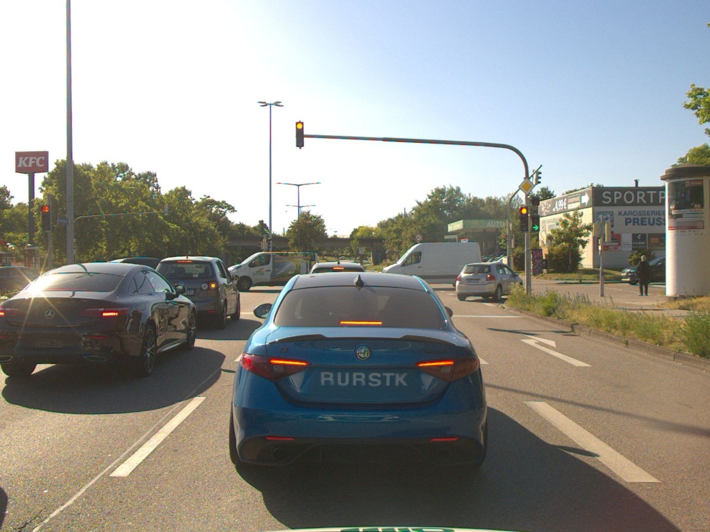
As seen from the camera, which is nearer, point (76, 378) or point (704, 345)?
point (76, 378)

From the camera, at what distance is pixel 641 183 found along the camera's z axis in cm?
5547

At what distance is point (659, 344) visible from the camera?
12784 millimetres

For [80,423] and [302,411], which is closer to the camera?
[302,411]

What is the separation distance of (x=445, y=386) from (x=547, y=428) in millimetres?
2642

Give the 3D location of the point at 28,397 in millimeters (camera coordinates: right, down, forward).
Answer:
(-3653, 1396, 8049)

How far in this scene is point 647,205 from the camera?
55516mm

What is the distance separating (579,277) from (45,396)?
44.6 meters

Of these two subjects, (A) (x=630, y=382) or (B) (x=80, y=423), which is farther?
(A) (x=630, y=382)

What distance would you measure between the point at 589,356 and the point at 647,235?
47378 mm

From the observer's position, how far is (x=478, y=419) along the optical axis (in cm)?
460

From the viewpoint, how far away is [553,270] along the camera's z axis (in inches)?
2176

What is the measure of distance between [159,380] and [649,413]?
581 cm

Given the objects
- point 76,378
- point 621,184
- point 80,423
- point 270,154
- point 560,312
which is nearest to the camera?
point 80,423

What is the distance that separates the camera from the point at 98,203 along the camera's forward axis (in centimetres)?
7188

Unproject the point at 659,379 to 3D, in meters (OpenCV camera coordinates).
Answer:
(4.18, 1.48, 9.80)

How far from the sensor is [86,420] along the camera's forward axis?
680 centimetres

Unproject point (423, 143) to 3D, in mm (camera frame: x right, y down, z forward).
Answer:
(2353, -4026, 24615)

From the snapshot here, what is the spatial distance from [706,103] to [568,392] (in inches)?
781

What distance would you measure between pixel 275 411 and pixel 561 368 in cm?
711

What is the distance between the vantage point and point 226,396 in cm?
815

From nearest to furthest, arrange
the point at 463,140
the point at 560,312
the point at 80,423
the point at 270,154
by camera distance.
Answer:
1. the point at 80,423
2. the point at 560,312
3. the point at 463,140
4. the point at 270,154

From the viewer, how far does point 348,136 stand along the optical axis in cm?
2459
